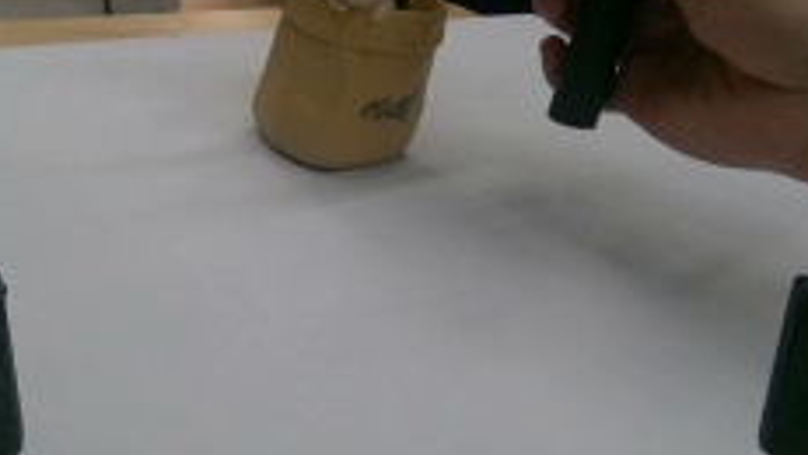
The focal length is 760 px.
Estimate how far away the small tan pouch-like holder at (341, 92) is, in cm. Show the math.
Real size ≈ 7.1 cm
Edge pixels: (321, 165), (363, 10)
Apparent size = sqrt((363 - 321)^2 + (165 - 10)^2) = 161 px
Distance from the camera = focal length * real size / apparent size = 760 * 7.1 / 161 = 33.5 cm
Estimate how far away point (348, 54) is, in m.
0.333
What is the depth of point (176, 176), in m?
0.332
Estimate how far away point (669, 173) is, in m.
0.451
